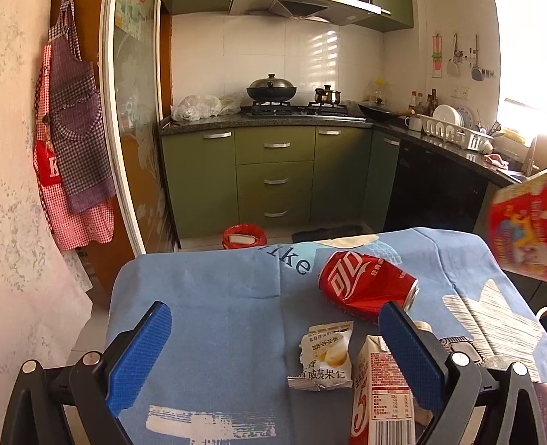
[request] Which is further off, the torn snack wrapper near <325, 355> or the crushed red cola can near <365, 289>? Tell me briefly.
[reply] The crushed red cola can is the farther one.
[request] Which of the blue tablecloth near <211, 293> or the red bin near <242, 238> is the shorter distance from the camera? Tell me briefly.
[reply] The blue tablecloth is the nearer one.
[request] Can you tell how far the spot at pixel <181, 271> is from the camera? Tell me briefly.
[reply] It's 31.9 centimeters away.
